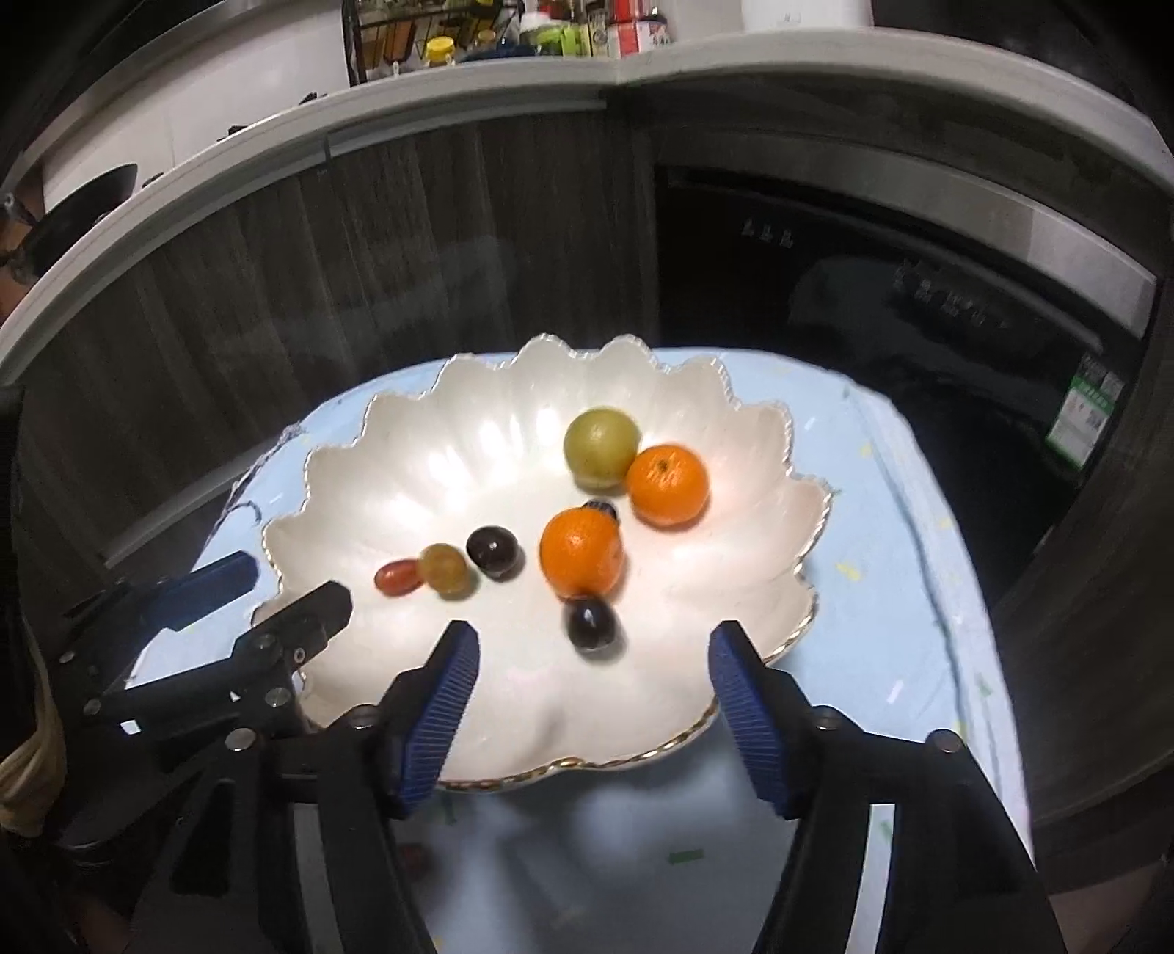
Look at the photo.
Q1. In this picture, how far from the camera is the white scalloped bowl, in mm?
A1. 291 mm

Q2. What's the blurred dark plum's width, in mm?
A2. 23 mm

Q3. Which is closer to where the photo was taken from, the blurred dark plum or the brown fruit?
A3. the blurred dark plum

